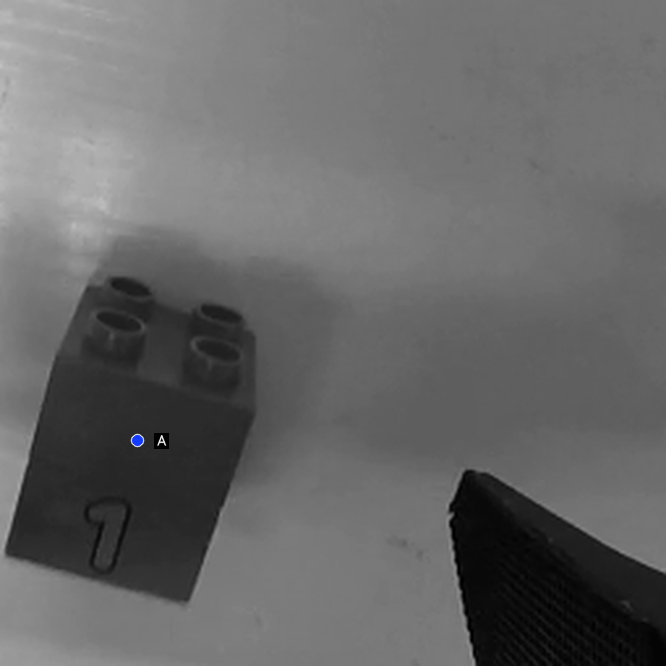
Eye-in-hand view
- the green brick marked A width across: 0.03m.
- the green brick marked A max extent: 0.05m.
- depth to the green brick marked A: 0.15m.
